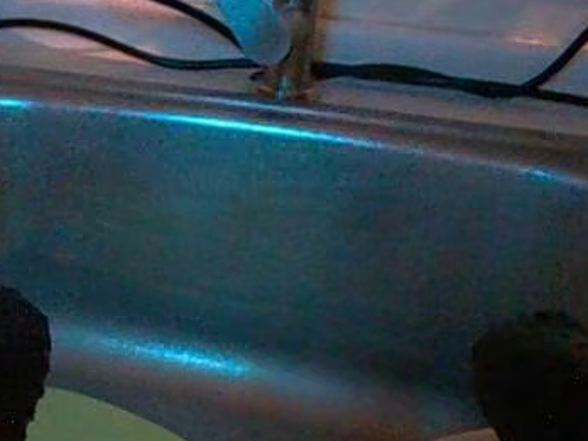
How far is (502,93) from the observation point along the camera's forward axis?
433 mm

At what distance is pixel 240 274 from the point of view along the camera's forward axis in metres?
0.402

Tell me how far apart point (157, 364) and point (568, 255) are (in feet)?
0.789

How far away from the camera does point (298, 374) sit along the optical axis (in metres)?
0.415

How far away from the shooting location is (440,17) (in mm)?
436

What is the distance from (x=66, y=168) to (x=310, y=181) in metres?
0.140

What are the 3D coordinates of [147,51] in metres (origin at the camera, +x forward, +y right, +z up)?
(0.438, -0.095, 0.109)

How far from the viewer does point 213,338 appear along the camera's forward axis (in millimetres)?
420

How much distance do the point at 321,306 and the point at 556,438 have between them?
1.053ft

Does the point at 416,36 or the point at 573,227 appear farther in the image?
the point at 416,36

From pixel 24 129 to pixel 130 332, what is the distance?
0.140m

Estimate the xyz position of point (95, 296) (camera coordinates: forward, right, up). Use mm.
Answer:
(414, -126, -47)

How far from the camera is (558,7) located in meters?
0.424

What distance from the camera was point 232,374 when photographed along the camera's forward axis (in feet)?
1.360

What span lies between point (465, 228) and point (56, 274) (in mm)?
243

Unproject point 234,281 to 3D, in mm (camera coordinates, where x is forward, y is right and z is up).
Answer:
(404, -37, -36)

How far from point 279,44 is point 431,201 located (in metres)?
0.115

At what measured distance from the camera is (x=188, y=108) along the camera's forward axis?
0.380 m

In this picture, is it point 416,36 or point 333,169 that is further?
point 416,36

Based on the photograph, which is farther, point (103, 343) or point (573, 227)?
point (103, 343)

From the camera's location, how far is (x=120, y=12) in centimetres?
43.4
